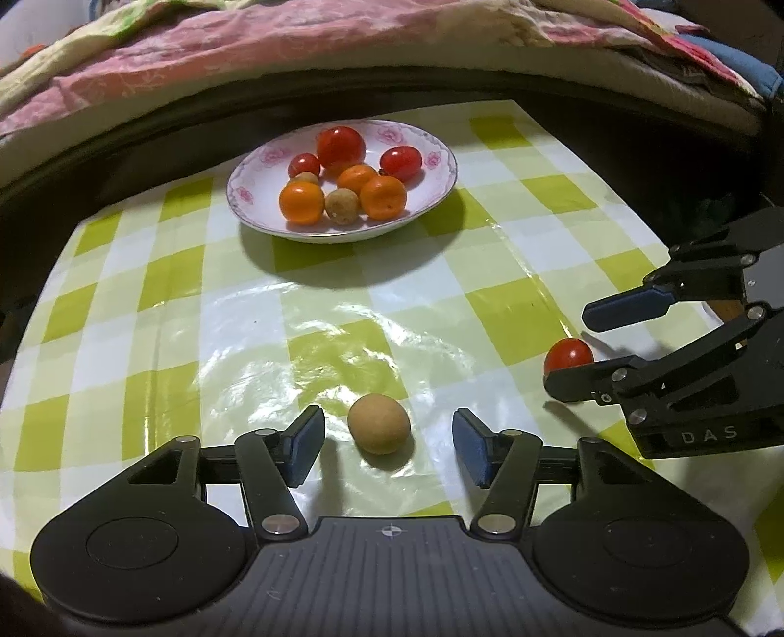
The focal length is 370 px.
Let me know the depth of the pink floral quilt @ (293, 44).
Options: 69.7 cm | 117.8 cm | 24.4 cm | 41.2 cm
24.4 cm
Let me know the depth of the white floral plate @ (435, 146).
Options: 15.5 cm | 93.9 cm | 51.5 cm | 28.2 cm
28.2 cm
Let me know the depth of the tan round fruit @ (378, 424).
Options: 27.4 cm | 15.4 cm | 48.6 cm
15.4 cm
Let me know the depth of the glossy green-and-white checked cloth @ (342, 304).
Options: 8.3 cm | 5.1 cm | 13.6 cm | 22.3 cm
22.3 cm
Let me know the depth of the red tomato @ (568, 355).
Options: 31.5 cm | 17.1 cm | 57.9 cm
17.1 cm
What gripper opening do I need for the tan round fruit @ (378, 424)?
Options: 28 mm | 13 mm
28 mm
